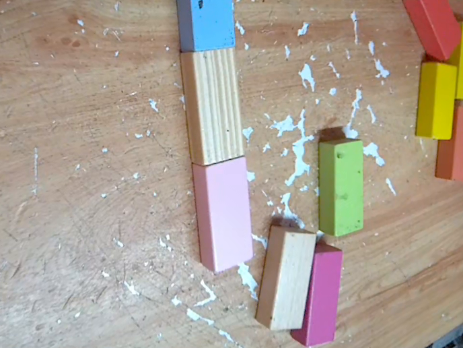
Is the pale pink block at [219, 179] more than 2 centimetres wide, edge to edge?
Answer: Yes.
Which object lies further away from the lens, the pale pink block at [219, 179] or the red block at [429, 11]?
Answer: The red block.
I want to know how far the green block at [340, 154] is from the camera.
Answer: Around 31.0 centimetres.
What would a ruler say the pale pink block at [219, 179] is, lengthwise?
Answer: Around 5.9 centimetres.
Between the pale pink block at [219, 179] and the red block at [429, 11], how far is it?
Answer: Around 22.4 centimetres.
